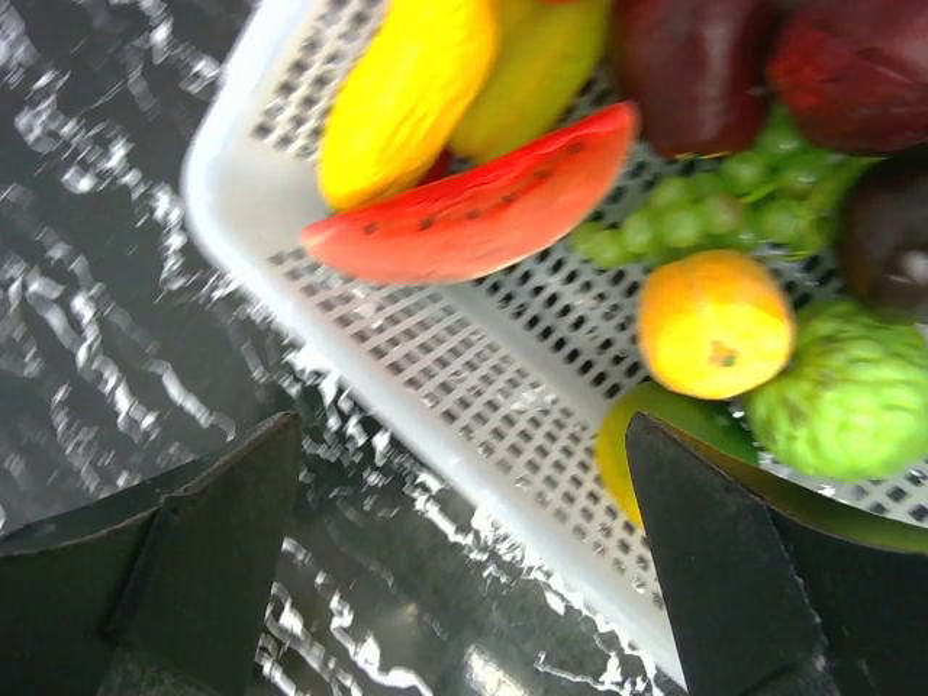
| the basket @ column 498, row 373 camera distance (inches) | 11.2 |
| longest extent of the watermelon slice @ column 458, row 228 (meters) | 0.137 |
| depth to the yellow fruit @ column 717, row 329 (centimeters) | 22.0 |
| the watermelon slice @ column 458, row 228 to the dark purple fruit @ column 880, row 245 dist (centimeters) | 16.3 |
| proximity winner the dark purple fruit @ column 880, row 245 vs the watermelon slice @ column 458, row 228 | dark purple fruit |
